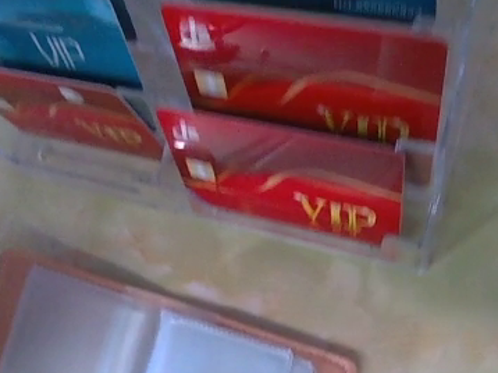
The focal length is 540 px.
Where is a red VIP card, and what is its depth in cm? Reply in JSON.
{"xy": [360, 81], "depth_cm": 15.5}
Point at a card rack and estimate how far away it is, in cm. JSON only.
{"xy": [150, 181], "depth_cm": 23.4}
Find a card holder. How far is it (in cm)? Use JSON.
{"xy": [91, 365], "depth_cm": 22.0}
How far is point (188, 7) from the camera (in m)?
0.156
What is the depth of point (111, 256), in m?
0.235
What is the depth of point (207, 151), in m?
0.188
